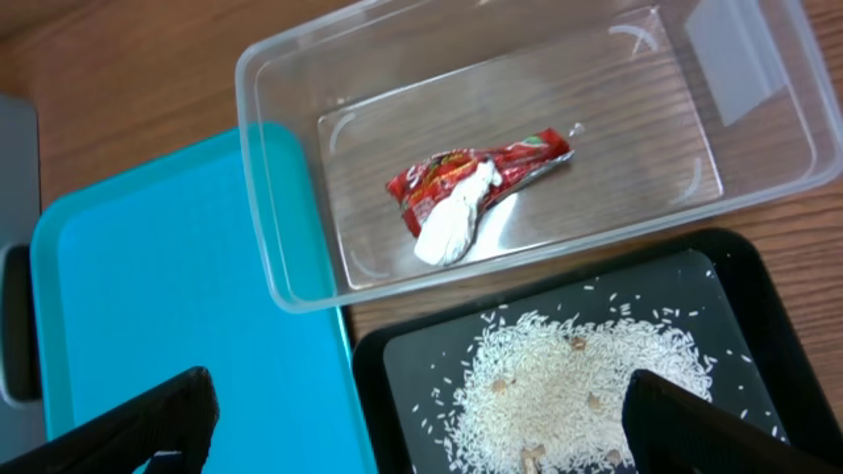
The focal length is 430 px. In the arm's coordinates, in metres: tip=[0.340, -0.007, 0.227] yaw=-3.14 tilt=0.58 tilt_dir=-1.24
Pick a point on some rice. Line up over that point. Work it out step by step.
Rice: pixel (555, 410)
Where the gripper would land: (483, 316)
Error right in the picture ≈ 0.051 m
Error up in the picture ≈ -0.064 m
Picture right, in the arm's axes = (cos(yaw), sin(yaw)) = (cos(-3.14), sin(-3.14)) = (-1.000, -0.002)
Picture up, in the arm's axes = (-sin(yaw), cos(yaw)) = (0.002, -1.000)
Move = error right · picture right + error up · picture up = 0.051 · (-1.000, -0.002) + (-0.064) · (0.002, -1.000) = (-0.051, 0.064) m
Target = tip + move = (0.340, -0.007) + (-0.051, 0.064) = (0.289, 0.057) m
Distance to move = √((-0.051)² + 0.064²) = 0.082 m
Lined up to begin with (within 0.02 m)? 0.082 ≥ 0.02, so no
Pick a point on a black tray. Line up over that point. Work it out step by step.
Black tray: pixel (754, 331)
Where the gripper would land: (483, 316)
Error right in the picture ≈ 0.178 m
Error up in the picture ≈ -0.005 m
Picture right, in the arm's axes = (cos(yaw), sin(yaw)) = (cos(-3.14), sin(-3.14)) = (-1.000, -0.002)
Picture up, in the arm's axes = (-sin(yaw), cos(yaw)) = (0.002, -1.000)
Move = error right · picture right + error up · picture up = 0.178 · (-1.000, -0.002) + (-0.005) · (0.002, -1.000) = (-0.178, 0.005) m
Target = tip + move = (0.340, -0.007) + (-0.178, 0.005) = (0.162, -0.002) m
Distance to move = √((-0.178)² + 0.005²) = 0.178 m
Lined up to begin with (within 0.02 m)? 0.178 ≥ 0.02, so no
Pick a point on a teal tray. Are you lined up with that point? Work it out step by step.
Teal tray: pixel (156, 307)
Where the gripper would land: (483, 316)
Error right in the picture ≈ -0.301 m
Error up in the picture ≈ -0.001 m
Picture right, in the arm's axes = (cos(yaw), sin(yaw)) = (cos(-3.14), sin(-3.14)) = (-1.000, -0.002)
Picture up, in the arm's axes = (-sin(yaw), cos(yaw)) = (0.002, -1.000)
Move = error right · picture right + error up · picture up = -0.301 · (-1.000, -0.002) + (-0.001) · (0.002, -1.000) = (0.301, 0.002) m
Target = tip + move = (0.340, -0.007) + (0.301, 0.002) = (0.641, -0.005) m
Distance to move = √(0.301² + 0.002²) = 0.301 m
Lined up (within 0.02 m)? 0.301 ≥ 0.02, so no
